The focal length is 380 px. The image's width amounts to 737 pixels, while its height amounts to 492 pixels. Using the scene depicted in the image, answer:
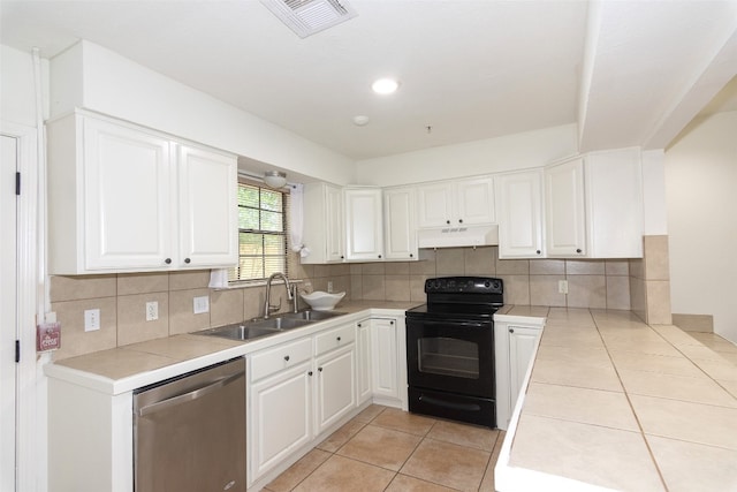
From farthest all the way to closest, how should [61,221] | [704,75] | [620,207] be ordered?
1. [620,207]
2. [61,221]
3. [704,75]

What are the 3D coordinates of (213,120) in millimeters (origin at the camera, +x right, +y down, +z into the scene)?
(-924, -749, 2240)

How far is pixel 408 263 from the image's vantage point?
3799mm

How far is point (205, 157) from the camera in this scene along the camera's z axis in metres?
2.19

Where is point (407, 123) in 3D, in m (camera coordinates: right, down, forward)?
(0.28, -0.90, 2.77)

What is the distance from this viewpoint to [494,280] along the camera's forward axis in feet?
10.9

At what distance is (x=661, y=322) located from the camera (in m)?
2.40

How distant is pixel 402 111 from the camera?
99.6 inches

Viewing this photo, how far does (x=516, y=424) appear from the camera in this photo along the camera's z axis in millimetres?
1017

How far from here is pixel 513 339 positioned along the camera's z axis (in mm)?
2766

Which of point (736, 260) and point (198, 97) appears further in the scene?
point (736, 260)

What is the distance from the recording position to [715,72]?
4.50 feet

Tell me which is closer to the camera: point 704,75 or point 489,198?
point 704,75

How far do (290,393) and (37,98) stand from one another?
6.62 ft

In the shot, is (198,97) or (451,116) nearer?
(198,97)

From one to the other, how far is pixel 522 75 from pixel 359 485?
2.47 m

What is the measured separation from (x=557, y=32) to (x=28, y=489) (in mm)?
3115

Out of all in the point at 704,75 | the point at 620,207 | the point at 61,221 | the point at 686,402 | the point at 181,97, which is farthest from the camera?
the point at 620,207

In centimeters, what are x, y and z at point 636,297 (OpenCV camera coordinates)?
(195, 38, 273)

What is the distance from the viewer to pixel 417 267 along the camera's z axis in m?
3.75

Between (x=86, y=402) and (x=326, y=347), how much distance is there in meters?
1.43

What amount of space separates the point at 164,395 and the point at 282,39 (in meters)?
1.65

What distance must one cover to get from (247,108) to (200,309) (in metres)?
1.34
